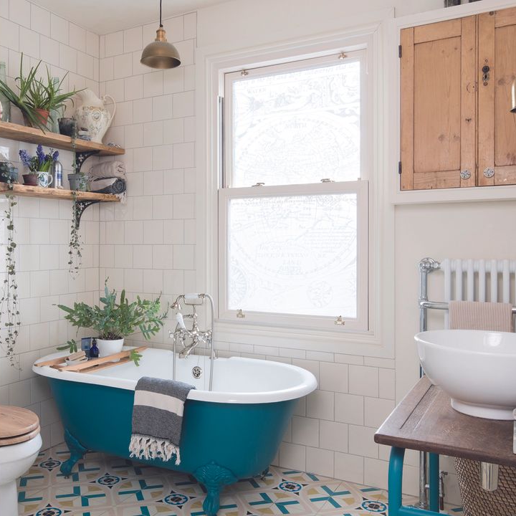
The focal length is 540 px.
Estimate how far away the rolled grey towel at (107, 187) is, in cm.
370.5
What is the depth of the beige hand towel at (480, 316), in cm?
254.9
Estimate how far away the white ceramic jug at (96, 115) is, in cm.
359.0
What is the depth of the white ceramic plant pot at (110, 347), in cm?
338.3
